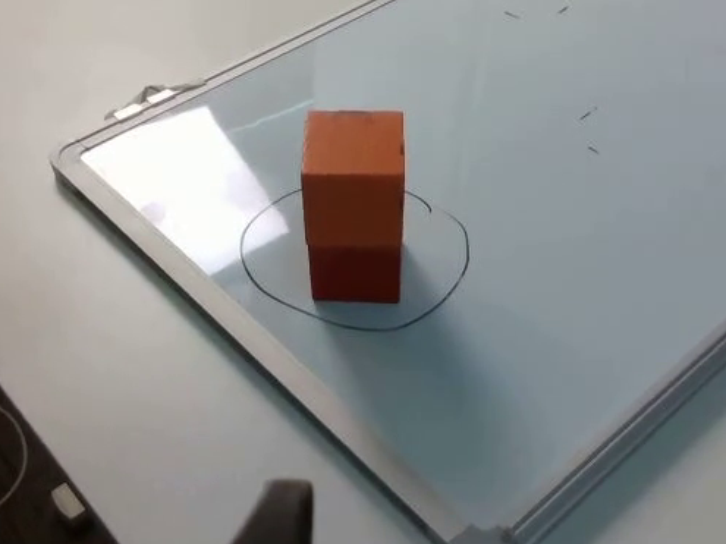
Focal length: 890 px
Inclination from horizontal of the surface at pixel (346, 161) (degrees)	2
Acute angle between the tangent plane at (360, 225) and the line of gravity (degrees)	2
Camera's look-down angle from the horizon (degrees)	46
